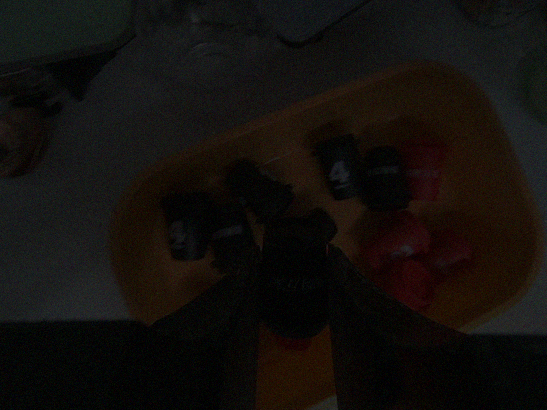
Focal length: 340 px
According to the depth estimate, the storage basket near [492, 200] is 229 mm from the camera.
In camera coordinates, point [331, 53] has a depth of 260 mm.
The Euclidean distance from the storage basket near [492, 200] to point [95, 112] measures 285 mm.
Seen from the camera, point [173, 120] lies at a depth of 242 mm.
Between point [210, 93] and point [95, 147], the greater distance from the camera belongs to point [95, 147].
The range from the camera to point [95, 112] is 236 mm.
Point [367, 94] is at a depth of 211 mm.
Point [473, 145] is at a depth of 228 mm.
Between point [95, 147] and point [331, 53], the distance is 190 mm.
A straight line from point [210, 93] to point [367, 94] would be 99 mm long.
